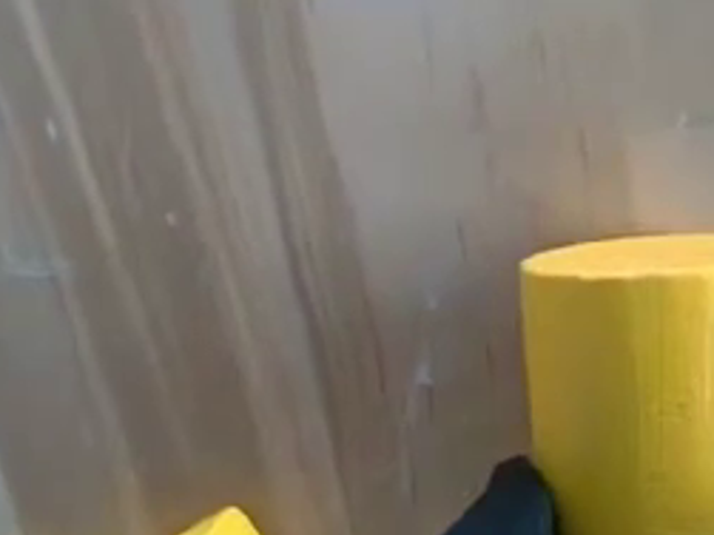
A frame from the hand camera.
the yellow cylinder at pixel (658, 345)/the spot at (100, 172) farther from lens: spot at (100, 172)
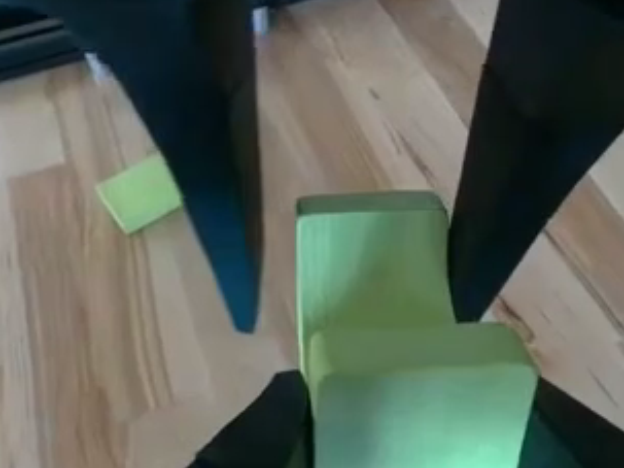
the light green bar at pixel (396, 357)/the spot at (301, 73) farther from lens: spot at (301, 73)
